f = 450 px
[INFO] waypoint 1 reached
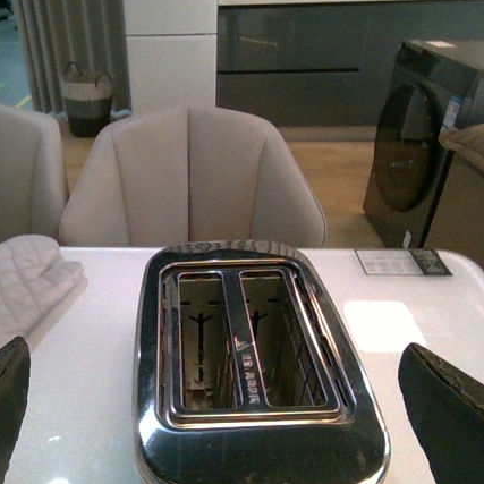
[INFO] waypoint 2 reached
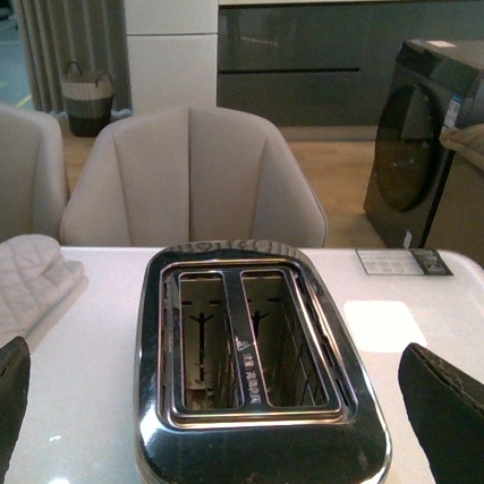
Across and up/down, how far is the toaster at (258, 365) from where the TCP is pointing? right: 46 mm, down: 144 mm
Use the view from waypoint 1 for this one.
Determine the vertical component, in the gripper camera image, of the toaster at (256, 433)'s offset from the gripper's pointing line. down: 145 mm
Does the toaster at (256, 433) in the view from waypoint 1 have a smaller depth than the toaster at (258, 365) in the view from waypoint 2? yes
